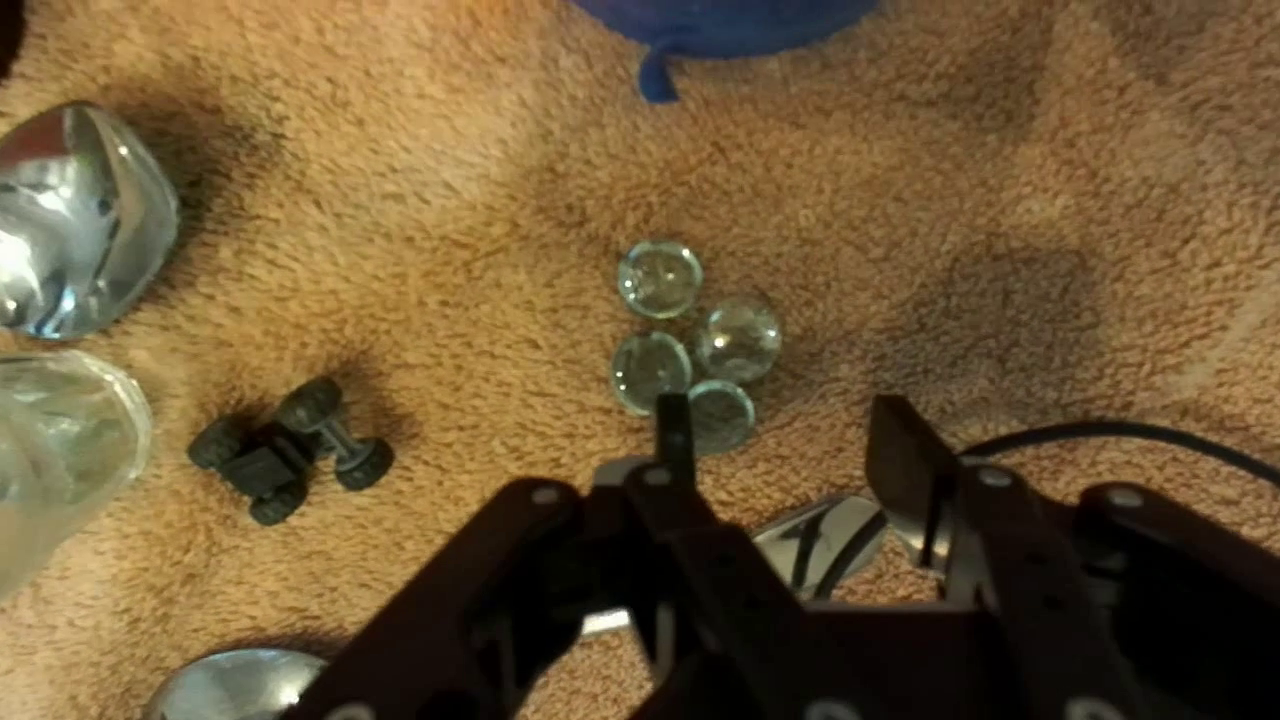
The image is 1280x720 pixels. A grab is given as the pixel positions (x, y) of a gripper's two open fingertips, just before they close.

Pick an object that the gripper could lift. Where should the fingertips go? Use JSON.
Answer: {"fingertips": [[275, 333], [416, 511]]}

